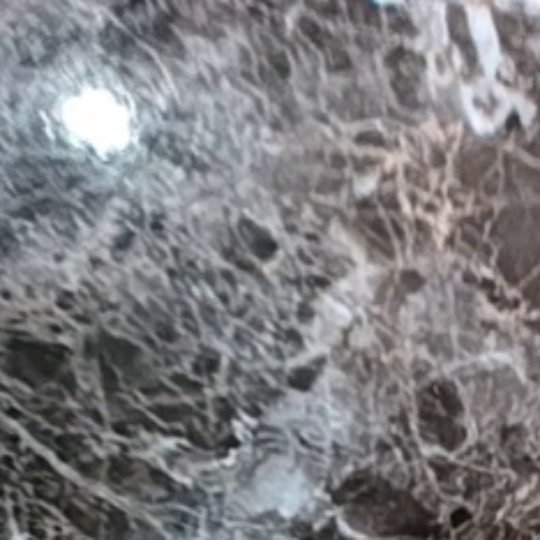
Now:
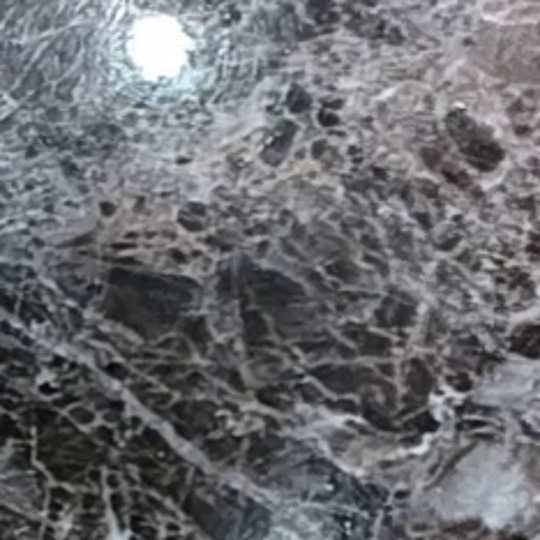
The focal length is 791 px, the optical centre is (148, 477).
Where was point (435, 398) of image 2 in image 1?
[236, 423]
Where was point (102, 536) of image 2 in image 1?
[7, 538]
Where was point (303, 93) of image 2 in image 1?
[139, 208]
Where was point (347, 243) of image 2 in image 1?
[171, 316]
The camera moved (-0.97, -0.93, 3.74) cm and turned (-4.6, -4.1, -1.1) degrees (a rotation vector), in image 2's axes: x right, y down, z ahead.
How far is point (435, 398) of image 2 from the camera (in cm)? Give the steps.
In image 1: (236, 423)
Lens distortion: too large to triangulate
Depth by eye ≈ 8.7 cm
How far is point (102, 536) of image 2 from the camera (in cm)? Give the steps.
In image 1: (7, 538)
Lens distortion: small
Without the rotation = (7, 538) rotated by (4.6, 4.1, 1.1) degrees = (65, 472)
Parallax in y = 472 - 536 = -64 px
Pixels from centre = 472 - 477 = -5 px
Depth = (focal length * move down - pixels from centre * move ahead) / parallax = (791 * (-0.93) - (-5) * 3.74) / (-64) = (-735.63 - (-18.7)) / (-64) = -716.93 / (-64) = 11.2 cm
